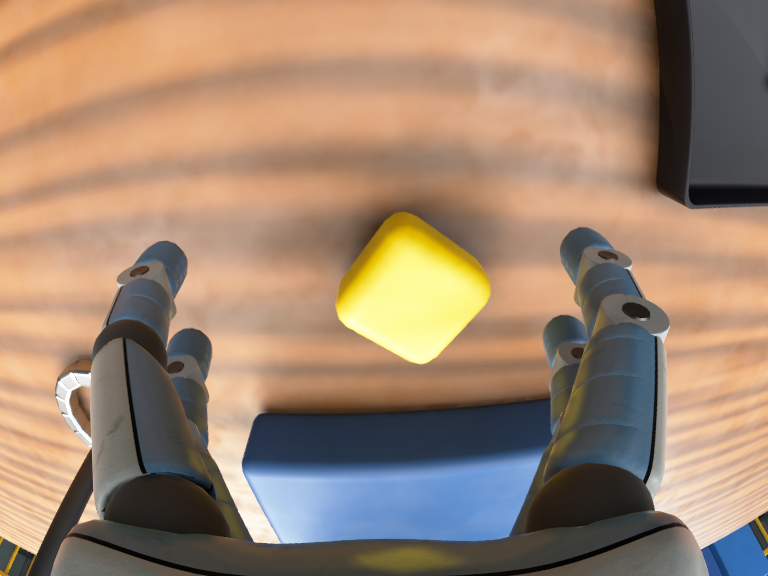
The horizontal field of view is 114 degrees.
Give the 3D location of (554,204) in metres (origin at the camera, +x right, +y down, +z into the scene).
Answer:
(0.084, -0.041, 0.175)

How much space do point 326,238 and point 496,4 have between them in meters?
0.13

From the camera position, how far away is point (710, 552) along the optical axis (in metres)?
1.20

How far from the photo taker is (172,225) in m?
0.17

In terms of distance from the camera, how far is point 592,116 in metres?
0.15

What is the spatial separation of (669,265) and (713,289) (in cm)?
5.9

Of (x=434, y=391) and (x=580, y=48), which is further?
(x=434, y=391)

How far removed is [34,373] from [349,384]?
27.1 cm

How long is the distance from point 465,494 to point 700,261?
211mm

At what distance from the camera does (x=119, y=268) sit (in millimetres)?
184

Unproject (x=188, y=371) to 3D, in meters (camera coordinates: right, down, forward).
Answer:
(-0.066, 0.028, 0.117)

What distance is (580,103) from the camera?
151mm

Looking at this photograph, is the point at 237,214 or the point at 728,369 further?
the point at 728,369

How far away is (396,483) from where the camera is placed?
196 mm

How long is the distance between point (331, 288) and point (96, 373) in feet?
0.45

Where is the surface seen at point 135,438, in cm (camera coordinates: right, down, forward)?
(-3.7, 2.2, 4.6)

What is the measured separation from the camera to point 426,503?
8.22 inches

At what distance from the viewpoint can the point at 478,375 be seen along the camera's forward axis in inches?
8.85

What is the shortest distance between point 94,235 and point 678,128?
0.31 m

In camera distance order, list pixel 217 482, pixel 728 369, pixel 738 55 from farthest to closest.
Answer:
pixel 728 369
pixel 738 55
pixel 217 482

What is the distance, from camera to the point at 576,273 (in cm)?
11.2

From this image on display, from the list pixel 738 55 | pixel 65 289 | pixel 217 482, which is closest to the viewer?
pixel 217 482

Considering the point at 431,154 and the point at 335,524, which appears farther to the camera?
the point at 335,524
